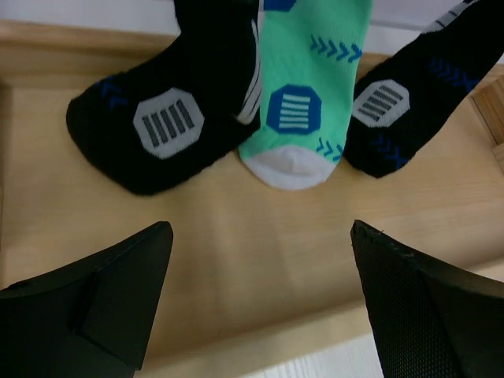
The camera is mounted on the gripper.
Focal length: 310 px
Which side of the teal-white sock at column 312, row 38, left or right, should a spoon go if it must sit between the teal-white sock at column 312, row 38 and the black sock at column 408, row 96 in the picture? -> right
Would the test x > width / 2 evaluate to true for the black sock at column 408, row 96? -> yes
